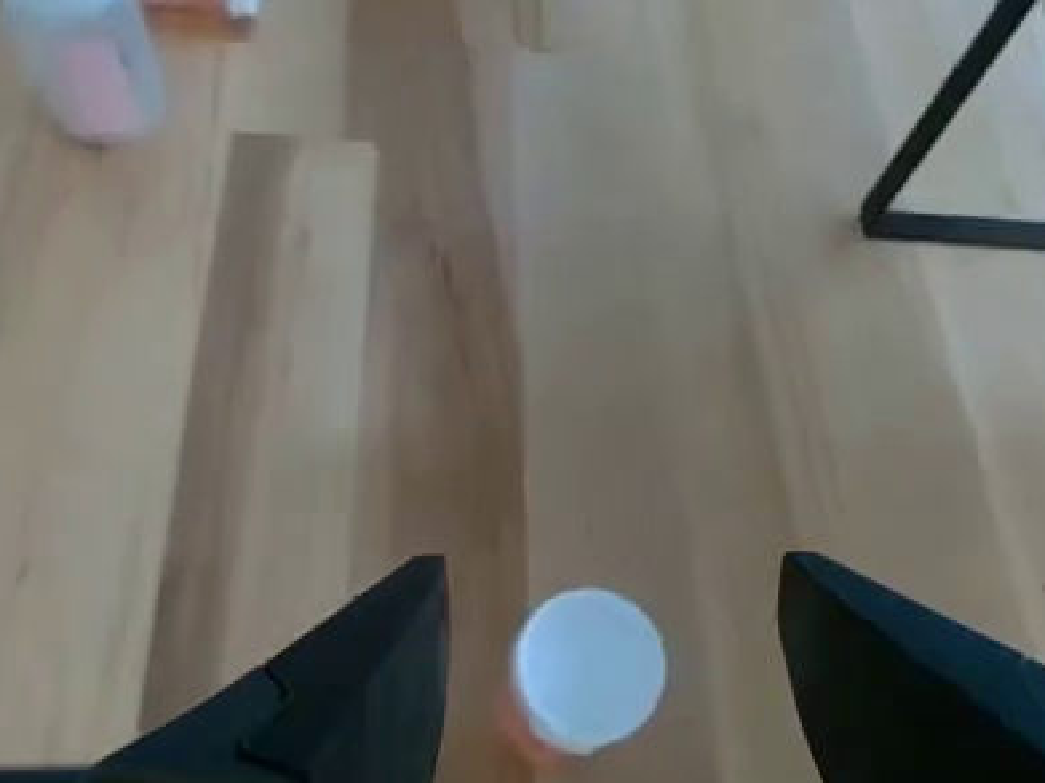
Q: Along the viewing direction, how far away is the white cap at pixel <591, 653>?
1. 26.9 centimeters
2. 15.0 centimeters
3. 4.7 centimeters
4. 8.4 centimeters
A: 2. 15.0 centimeters
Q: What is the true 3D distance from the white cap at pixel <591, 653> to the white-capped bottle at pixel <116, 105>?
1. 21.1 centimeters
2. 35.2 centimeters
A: 1. 21.1 centimeters
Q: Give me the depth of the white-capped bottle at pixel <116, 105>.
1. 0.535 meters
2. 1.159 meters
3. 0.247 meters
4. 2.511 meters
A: 3. 0.247 meters
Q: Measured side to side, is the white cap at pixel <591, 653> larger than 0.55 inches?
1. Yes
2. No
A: 1. Yes
